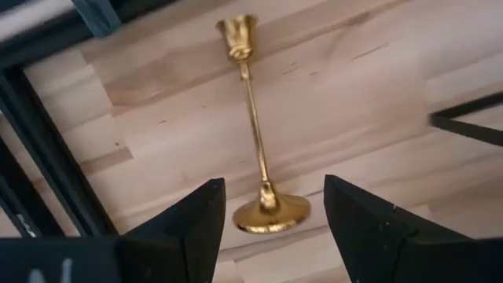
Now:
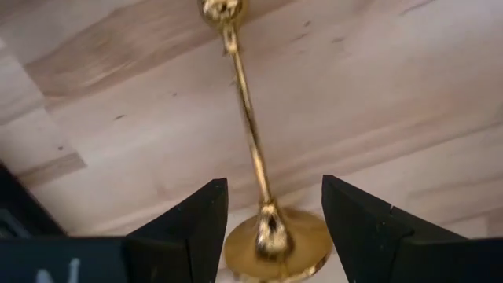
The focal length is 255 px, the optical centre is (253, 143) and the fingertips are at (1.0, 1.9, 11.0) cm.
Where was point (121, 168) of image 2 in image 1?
[158, 160]
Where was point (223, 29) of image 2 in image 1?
[240, 65]
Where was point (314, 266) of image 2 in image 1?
[294, 219]
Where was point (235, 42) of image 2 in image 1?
[247, 73]
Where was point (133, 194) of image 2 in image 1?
[163, 182]
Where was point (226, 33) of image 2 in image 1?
[242, 67]
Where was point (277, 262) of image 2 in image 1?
[270, 214]
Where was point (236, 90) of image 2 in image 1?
[247, 104]
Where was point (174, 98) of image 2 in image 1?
[203, 109]
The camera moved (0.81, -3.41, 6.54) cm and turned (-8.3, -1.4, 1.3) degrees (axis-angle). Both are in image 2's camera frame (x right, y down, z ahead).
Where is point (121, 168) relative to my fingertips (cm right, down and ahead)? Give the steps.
In image 1: (158, 160)
Lens distortion: small
With the camera's turn undone = (158, 160) rotated by (8.3, 1.4, -1.3) degrees = (165, 125)
Parallax in x = 165 - 121 = 44 px
Pixels from centre = 165 - 253 = -88 px
Depth = (focal length * move right - pixels from centre * move ahead) / parallax = (255 * 0.81 - (-88) * 6.54) / 44 = (206.55 - (-575.52)) / 44 = 782.07 / 44 = 17.8 cm
Right of the camera = (x - centre x) * depth / focal length = (121 - 253) * 17.8 / 255 = -9.2 cm
Down from the camera = (y - centre y) * depth / focal length = (168 - 143) * 17.8 / 255 = 1.7 cm
Offset = (right, down, depth) - fingertips = (-9.2, 1.7, 17.8) - (1.0, 1.9, 11.0) = (-10.2, -0.2, 6.8) cm
Would closing now pinch that exact spot? no
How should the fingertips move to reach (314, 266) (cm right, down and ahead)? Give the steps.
In image 1: (294, 219)
Lens distortion: small
With the camera's turn undone = (294, 219) rotated by (8.3, 1.4, -1.3) degrees = (300, 179)
Parallax in y = 179 - 266 = -87 px
Pixels from centre = 179 - 143 = 36 px
Depth = (focal length * move down - pixels from centre * move ahead) / parallax = (255 * (-3.41) - 36 * 6.54) / (-87) = (-869.55 - 235.44) / (-87) = -1104.99 / (-87) = 12.7 cm
Right of the camera = (x - centre x) * depth / focal length = (314 - 253) * 12.7 / 255 = 3.0 cm
Down from the camera = (y - centre y) * depth / focal length = (266 - 143) * 12.7 / 255 = 6.1 cm
Offset = (right, down, depth) - fingertips = (3.0, 6.1, 12.7) - (1.0, 1.9, 11.0) = (2.0, 4.2, 1.7) cm
Would closing now pinch that exact spot? no
